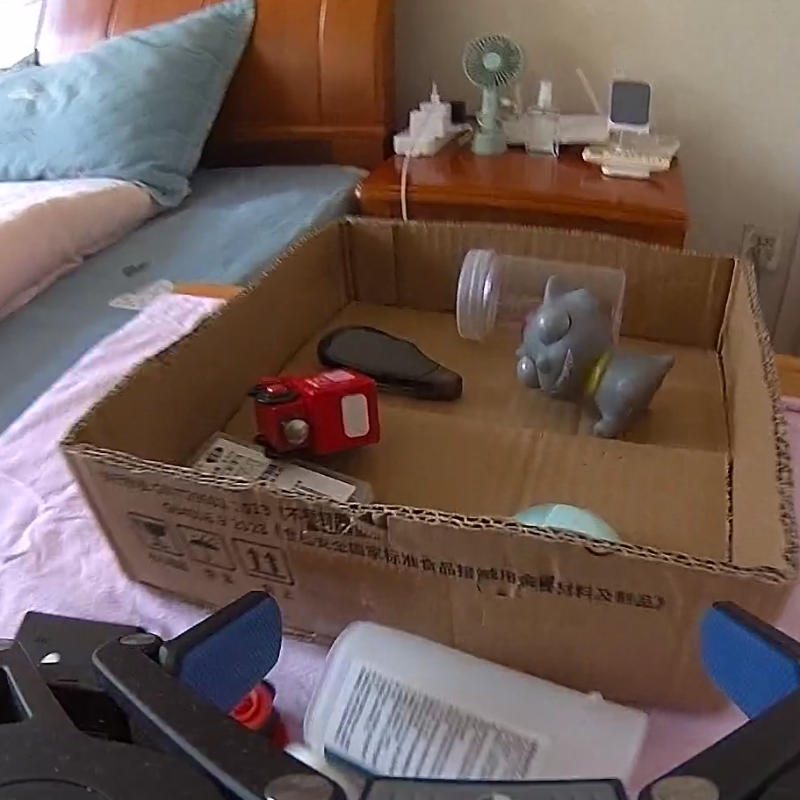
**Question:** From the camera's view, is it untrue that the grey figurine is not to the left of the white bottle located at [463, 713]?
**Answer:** No

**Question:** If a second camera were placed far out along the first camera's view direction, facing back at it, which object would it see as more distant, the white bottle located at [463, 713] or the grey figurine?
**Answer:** The white bottle

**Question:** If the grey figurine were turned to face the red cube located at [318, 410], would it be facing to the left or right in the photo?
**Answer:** Left

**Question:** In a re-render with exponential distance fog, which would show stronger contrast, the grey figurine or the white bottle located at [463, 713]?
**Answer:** The white bottle

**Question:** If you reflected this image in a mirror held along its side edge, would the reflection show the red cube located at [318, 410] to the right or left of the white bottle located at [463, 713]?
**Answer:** Right

